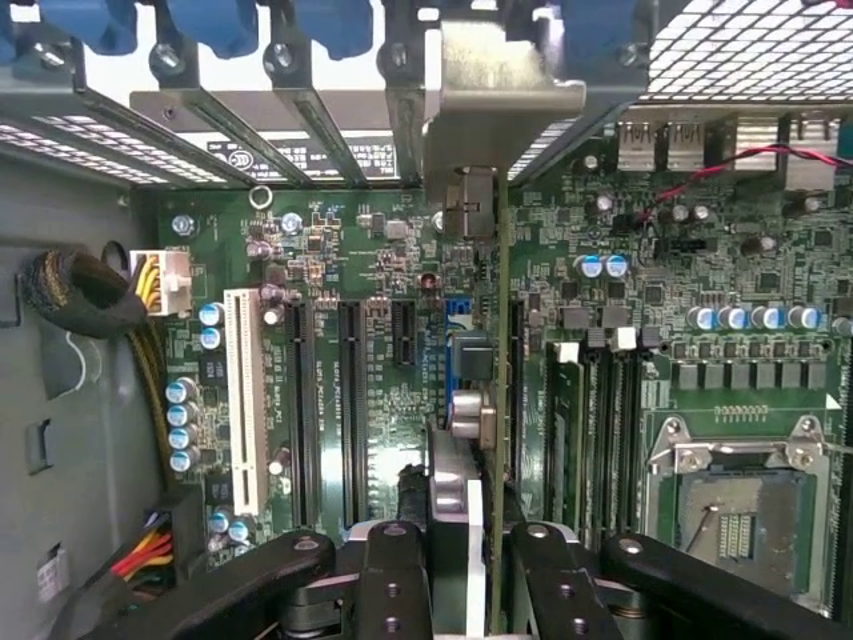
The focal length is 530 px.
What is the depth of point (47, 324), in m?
0.151
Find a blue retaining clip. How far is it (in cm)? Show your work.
Location: (328, 22)
Edges: (301, 30), (372, 30)
Size in the image = 372 - 301 = 71 px
True size: about 1.1 cm
Distance from the camera = focal length * true size / size in the image = 530 * 1.1 / 71 = 8.2 cm
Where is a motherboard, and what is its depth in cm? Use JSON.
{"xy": [360, 346], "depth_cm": 20.3}
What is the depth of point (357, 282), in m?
0.204
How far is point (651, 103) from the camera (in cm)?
16.6
